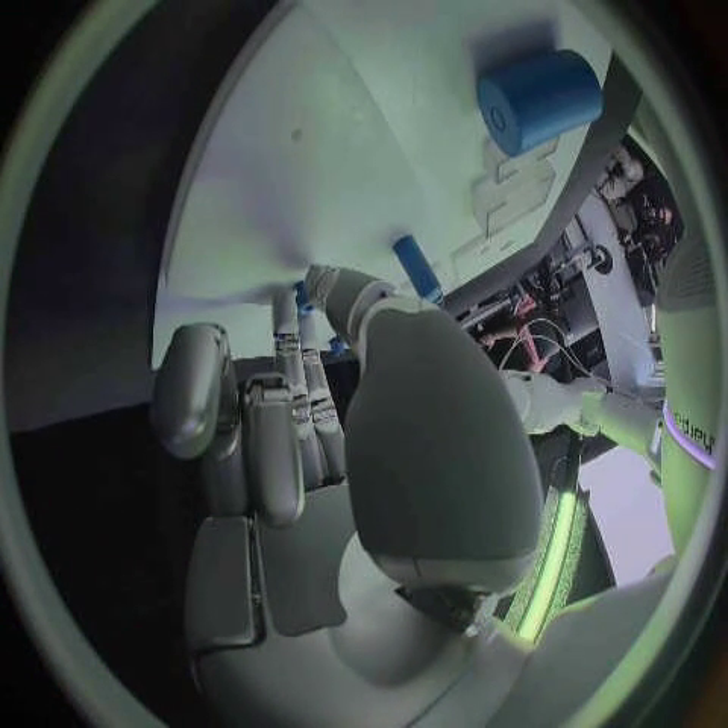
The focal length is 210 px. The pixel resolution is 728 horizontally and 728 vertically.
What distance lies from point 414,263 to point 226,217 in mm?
111

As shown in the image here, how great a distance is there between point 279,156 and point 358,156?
36 mm

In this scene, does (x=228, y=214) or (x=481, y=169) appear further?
(x=481, y=169)

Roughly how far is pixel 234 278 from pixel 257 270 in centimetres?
1.4

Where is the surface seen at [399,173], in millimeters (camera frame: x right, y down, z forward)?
(22, -82, 91)

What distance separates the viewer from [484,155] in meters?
0.09

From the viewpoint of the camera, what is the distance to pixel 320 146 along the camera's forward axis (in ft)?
0.21

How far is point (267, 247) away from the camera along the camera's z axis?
96 millimetres

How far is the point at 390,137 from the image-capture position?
7.1 cm

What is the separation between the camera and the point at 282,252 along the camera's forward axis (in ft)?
0.34

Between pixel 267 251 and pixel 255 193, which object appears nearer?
pixel 255 193

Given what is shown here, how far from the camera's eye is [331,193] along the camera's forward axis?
0.286ft

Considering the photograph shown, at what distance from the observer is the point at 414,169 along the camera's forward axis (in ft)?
0.30

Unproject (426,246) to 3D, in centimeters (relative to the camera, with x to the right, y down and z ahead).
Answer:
(6.2, -8.6, 17.1)

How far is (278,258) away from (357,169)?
59 millimetres

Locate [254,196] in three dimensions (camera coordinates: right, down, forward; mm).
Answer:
(-44, -56, 68)

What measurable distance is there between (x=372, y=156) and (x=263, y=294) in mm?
100

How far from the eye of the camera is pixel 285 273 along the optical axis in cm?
12.2

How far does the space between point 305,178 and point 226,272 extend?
0.193 ft

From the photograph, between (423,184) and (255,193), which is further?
(423,184)

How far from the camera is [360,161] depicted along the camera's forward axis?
0.255ft
